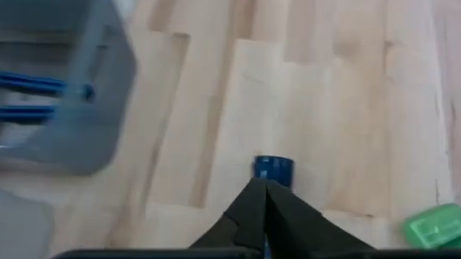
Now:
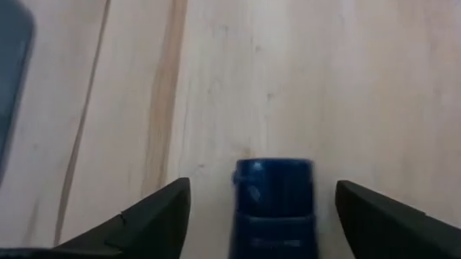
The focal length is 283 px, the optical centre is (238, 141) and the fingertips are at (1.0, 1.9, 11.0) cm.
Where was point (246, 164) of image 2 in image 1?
[260, 159]
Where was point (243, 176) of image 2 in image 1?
[258, 163]
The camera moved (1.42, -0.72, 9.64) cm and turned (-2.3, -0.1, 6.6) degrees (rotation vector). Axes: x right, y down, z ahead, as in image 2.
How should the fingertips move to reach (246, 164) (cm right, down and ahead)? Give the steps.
In image 1: (260, 159)
Lens distortion: small, but the point shifts too little to triangulate reliably
Depth by eye ≈ 10.8 cm
Right of the camera = (x − centre x) × depth / focal length = (246 − 238) × 10.8 / 283 = 0.3 cm
Down from the camera = (y − centre y) × depth / focal length = (164 − 141) × 10.8 / 283 = 0.9 cm
From the fingertips = (right, down, depth) − fingertips = (0.3, 0.9, 10.8) − (1.0, 1.9, 11.0) = (-0.7, -1.0, -0.2) cm
Between the fingers? maybe
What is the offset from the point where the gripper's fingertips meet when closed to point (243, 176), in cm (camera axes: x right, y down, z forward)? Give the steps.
In image 1: (258, 163)
Lens distortion: small
Corrected for the turn = (258, 163) rotated by (2.3, 0.1, -6.6) degrees = (260, 149)
Disparity in y = 149 − 176 = -27 px
Pixels from centre = 149 − 141 = 8 px
Depth = (focal length × move down − pixels from centre × move ahead) / disparity = (283 × (-0.72) − 8 × 9.64) / (-27) = (-203.76 − 77.12) / (-27) = -280.88 / (-27) = 10.4 cm
Right of the camera = (x − centre x) × depth / focal length = (243 − 238) × 10.4 / 283 = 0.2 cm
Down from the camera = (y − centre y) × depth / focal length = (176 − 141) × 10.4 / 283 = 1.3 cm
From the fingertips = (right, down, depth) − fingertips = (0.2, 1.3, 10.4) − (1.0, 1.9, 11.0) = (-0.8, -0.6, -0.6) cm
Between the fingers? yes
